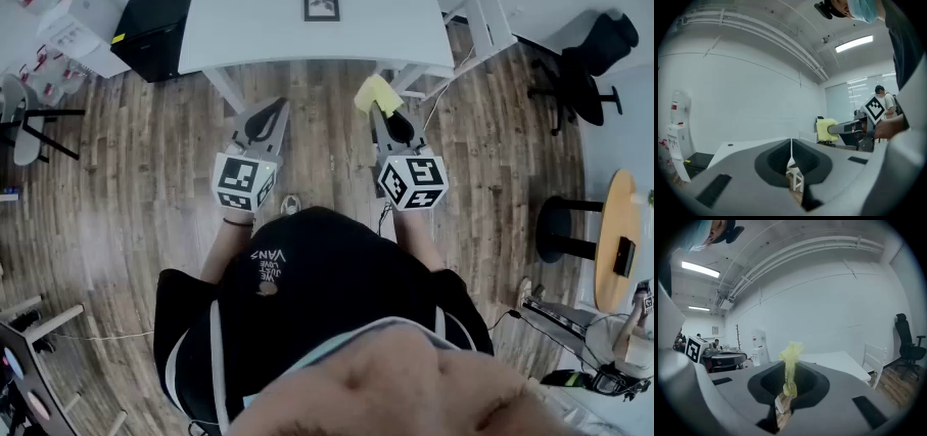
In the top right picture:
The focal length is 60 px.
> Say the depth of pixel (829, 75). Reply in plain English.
Looks like 8.7ft.
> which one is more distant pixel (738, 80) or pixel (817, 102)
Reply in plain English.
It would be pixel (817, 102).
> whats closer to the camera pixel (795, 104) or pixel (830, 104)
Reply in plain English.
Pixel (795, 104) is in front.
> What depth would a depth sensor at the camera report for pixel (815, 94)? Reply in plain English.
About 8.7ft from the camera.
